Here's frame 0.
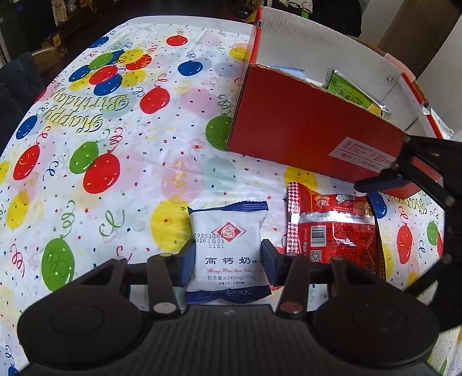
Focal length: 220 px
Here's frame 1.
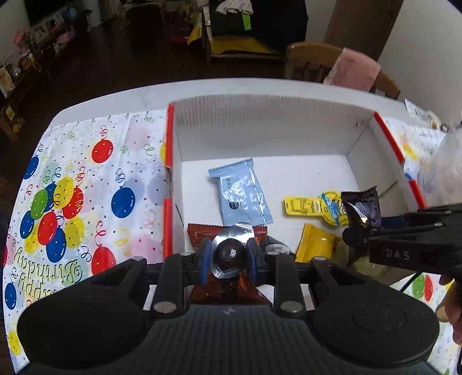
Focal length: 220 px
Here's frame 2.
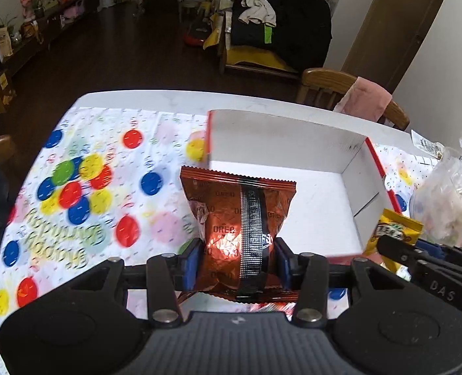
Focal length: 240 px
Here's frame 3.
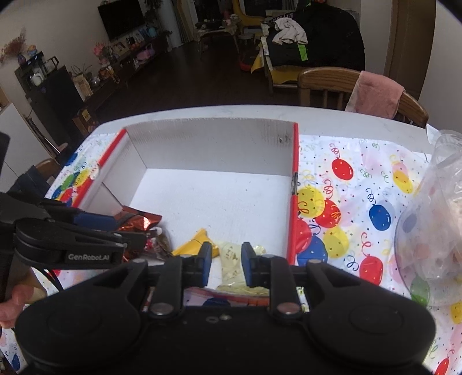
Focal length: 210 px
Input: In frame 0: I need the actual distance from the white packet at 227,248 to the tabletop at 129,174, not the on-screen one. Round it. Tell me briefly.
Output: Approximately 5 in.
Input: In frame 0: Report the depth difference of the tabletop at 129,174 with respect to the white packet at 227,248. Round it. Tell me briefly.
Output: Approximately 2 in.
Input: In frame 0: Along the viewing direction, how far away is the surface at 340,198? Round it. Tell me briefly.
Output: Estimated at 8 in.
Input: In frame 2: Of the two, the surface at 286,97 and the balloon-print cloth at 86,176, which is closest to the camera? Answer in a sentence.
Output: The balloon-print cloth at 86,176 is closer.
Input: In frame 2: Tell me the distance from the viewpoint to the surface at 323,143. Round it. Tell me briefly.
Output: Around 16 in.
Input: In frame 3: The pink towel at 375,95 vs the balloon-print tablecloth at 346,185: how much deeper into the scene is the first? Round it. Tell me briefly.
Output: Around 7 in deeper.
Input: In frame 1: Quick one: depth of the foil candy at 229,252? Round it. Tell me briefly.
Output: Roughly 6 in from the viewpoint.
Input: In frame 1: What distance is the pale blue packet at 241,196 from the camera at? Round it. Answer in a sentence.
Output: The camera is 11 in from the pale blue packet at 241,196.
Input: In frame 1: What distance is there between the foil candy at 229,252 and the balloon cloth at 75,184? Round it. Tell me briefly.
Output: 11 in
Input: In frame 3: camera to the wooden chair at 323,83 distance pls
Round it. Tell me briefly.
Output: 22 in, roughly.
